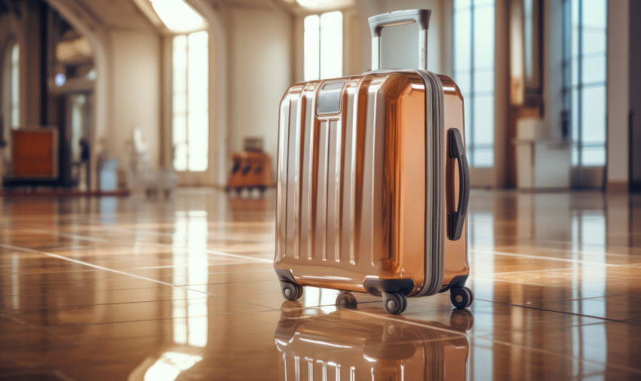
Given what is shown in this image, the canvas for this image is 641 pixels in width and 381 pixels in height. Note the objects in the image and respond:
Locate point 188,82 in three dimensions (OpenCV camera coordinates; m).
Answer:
(-4.70, -3.84, 28.59)

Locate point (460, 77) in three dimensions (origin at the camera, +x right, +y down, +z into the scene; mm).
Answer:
(4138, -3357, 23828)

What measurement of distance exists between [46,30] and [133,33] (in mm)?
3839

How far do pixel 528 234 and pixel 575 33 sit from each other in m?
17.5

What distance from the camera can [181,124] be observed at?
28.9 metres

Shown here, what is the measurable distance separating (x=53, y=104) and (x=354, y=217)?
94.7 feet

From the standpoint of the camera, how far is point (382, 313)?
2.01 meters

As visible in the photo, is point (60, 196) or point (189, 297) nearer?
point (189, 297)

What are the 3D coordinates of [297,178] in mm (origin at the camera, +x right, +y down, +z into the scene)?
(-64, -34, 2232)

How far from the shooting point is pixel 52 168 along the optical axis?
73.2 ft

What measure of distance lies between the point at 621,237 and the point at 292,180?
10.00 ft

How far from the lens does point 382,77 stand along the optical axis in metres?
2.06

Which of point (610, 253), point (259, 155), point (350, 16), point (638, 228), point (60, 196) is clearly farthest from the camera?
point (350, 16)

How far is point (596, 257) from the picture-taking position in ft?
11.5

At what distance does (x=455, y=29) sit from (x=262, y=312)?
22785 millimetres

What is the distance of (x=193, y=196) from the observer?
16.8 metres

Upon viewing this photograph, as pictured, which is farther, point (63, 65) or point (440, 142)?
point (63, 65)

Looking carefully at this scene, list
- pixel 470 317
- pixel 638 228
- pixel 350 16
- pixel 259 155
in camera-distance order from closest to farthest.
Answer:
pixel 470 317
pixel 638 228
pixel 259 155
pixel 350 16

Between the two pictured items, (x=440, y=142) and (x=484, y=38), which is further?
(x=484, y=38)

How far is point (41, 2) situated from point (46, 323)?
30165 millimetres

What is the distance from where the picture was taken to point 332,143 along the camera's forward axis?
84.4 inches

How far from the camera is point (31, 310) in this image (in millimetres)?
2006

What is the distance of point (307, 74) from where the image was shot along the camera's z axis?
2616 centimetres
